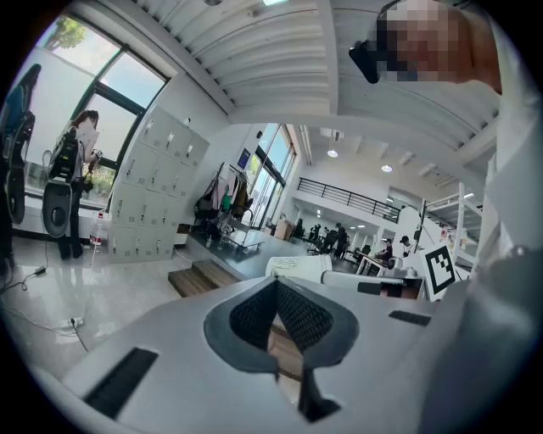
Input: how far is pixel (298, 217) from pixel (230, 211) in real life
Tell me briefly.
Output: roughly 5.81 m
Input: What's the range from the camera to pixel (310, 125)? Tell me briefly.
Output: 1.66 m.
Input: what is distance between pixel (310, 125) and pixel (364, 234)
Tell me briefly.
Output: roughly 7.76 m
Input: Tell me whether pixel (229, 110) is closer to the camera than pixel (298, 217). (yes/no)
Output: Yes
Input: Compared with pixel (265, 109), is pixel (230, 211) closer to the camera? (yes/no)
Output: No
